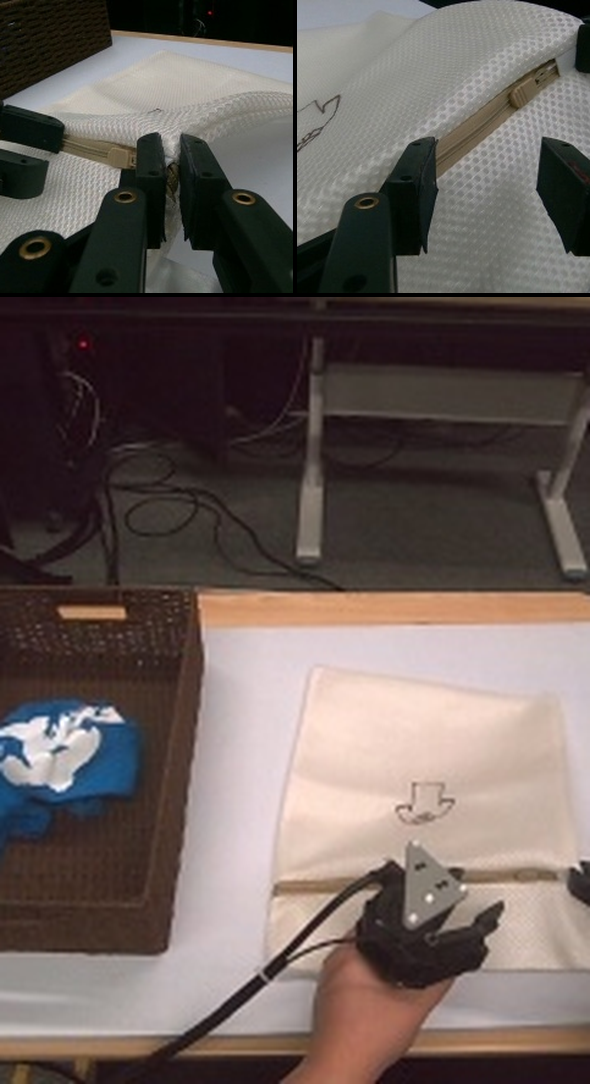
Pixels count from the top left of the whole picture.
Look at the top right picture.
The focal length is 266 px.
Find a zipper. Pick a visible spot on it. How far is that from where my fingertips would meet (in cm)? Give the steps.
Where the fingertips would meet: at (485, 164), depth ~ 11.4 cm
Zipper: at (491, 120), depth ~ 13.0 cm
Forward = object depth - fingertip depth = 13.0 - 11.4 = 1.6 cm
Right of the fingertips ~ 0.4 cm
Down from the fingertips ~ -2.0 cm
Distance = sqrt(forward**2 + right**2 + down**2) = sqrt(1.6**2 + 0.4**2 + (-2.0)**2) = 2.6 cm
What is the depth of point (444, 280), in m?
0.114
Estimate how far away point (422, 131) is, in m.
0.115
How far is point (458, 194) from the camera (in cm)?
11.6
